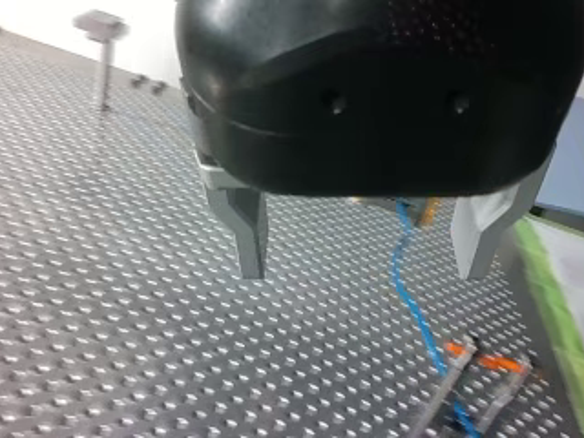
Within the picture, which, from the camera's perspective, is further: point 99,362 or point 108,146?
point 108,146

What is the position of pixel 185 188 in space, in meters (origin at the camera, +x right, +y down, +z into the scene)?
(-0.112, -0.032, 0.592)

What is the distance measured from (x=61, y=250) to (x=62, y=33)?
1.09 m

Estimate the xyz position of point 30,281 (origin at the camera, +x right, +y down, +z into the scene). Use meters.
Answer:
(-0.189, 0.046, 0.412)

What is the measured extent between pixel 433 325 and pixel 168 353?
248 mm

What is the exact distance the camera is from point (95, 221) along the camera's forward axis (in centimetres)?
49.7

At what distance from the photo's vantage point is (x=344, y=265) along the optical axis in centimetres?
55.4

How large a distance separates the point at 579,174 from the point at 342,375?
762 millimetres

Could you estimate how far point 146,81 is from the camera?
828 mm

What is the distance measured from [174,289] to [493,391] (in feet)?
0.91

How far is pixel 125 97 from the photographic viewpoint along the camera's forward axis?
2.465ft

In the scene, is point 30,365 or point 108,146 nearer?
point 30,365

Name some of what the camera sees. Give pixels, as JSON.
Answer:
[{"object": "blue cable", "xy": [409, 302]}]

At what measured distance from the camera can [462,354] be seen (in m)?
0.22

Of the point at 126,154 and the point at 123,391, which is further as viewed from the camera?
the point at 126,154

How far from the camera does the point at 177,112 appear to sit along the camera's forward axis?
76.5 centimetres

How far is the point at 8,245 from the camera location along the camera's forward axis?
438mm

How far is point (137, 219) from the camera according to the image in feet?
1.70
